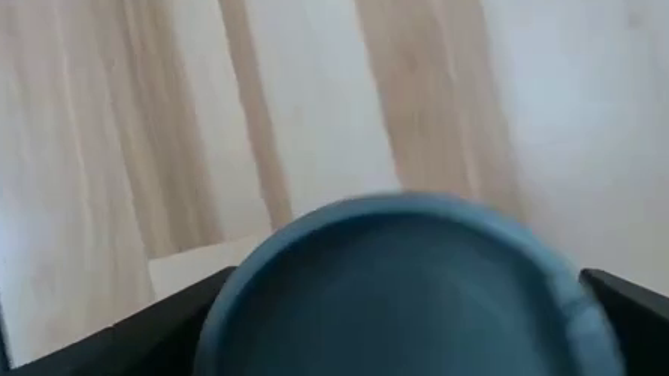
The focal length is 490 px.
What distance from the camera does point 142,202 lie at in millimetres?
164

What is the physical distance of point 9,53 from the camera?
173 millimetres

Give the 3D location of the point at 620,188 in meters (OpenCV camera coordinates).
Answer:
(0.087, 0.000, 0.141)

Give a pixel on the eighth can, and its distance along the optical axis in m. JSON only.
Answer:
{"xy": [409, 340], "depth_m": 0.085}

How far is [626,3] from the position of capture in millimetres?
143

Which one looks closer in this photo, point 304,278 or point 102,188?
point 304,278

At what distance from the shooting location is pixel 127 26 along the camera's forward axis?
167mm

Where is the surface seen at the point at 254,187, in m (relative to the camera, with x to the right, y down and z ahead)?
(-0.025, 0.000, 0.158)

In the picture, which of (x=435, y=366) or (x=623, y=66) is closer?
(x=435, y=366)

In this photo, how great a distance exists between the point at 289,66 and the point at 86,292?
0.326ft

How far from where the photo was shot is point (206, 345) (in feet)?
0.27

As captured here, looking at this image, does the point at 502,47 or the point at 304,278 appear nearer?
the point at 304,278

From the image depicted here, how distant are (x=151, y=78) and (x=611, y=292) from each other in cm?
14.6

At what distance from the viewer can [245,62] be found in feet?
0.53

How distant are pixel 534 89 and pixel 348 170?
62 millimetres

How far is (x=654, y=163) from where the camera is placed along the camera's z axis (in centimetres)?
14.0

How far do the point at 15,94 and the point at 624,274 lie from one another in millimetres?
204

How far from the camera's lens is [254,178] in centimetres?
15.9
